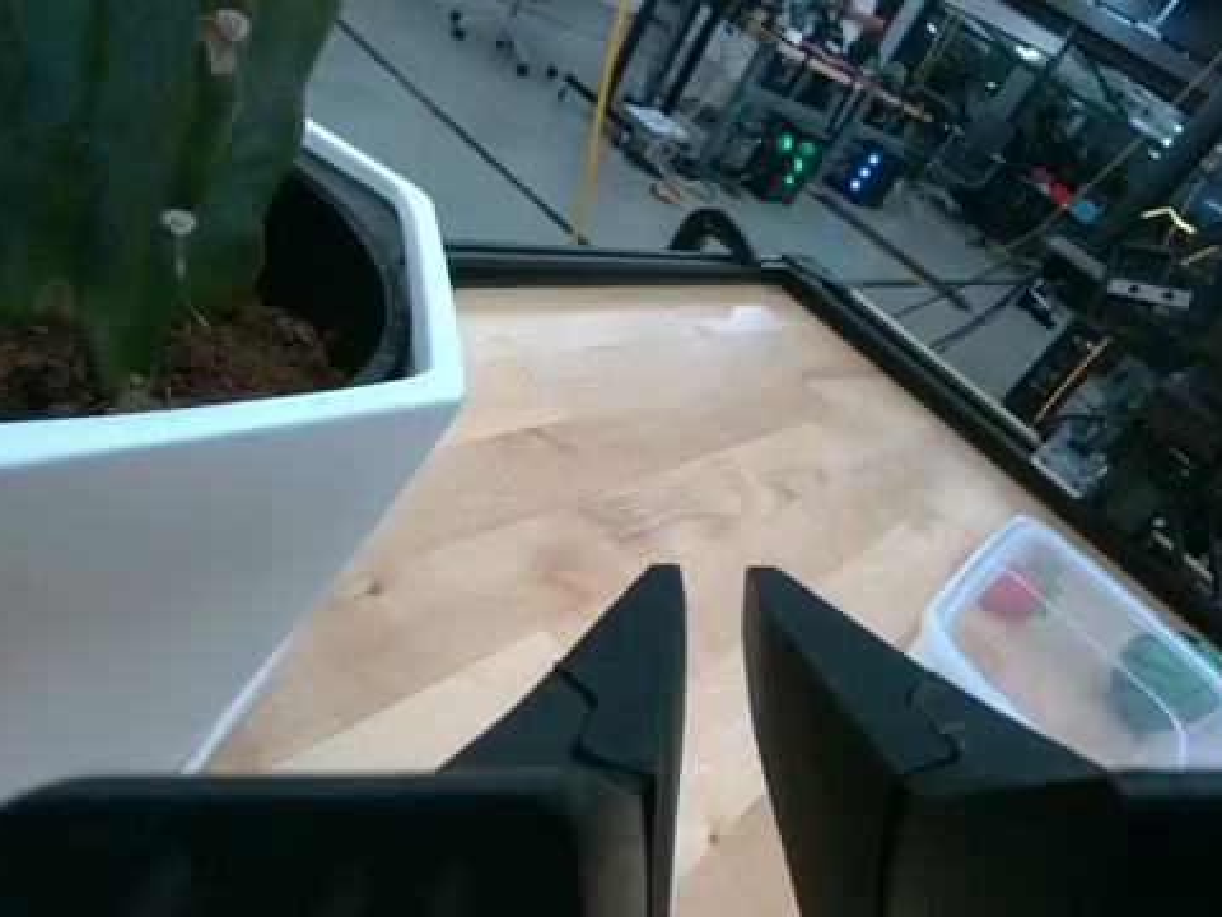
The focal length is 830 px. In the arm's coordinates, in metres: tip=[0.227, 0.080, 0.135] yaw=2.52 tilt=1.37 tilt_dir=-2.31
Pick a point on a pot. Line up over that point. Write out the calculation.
Pot: pixel (82, 561)
Going straight down, the gripper lands: below the image
Offset right in the image ≈ -0.077 m
Offset up in the image ≈ 0.001 m
Image right, in the arm's axes = (cos(yaw), sin(yaw)) = (cos(2.52), sin(2.52)) = (-0.813, 0.582)
Image up, in the arm's axes = (-sin(yaw), cos(yaw)) = (-0.582, -0.813)
Move = offset right × image right + offset up × image up = -0.077 × (-0.813, 0.582) + 0.001 × (-0.582, -0.813) = (0.062, -0.046) m
Goal = tip + move = (0.227, 0.080) + (0.062, -0.046) = (0.289, 0.034) m
Distance to move = √(0.062² + (-0.046)²) = 0.077 m
Lined up already (within 0.02 m)? 0.077 ≥ 0.02, so no
